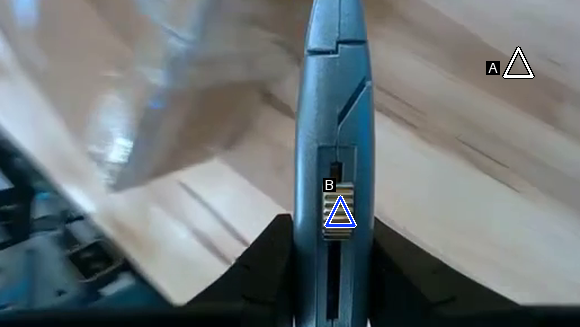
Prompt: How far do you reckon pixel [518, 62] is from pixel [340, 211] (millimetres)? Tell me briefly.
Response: The actual distance between pixel [518, 62] and pixel [340, 211] is close to 137 millimetres.

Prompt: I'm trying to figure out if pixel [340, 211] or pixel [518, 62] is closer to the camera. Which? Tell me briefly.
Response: Out of pixel [340, 211] and pixel [518, 62], closest to the camera is pixel [340, 211].

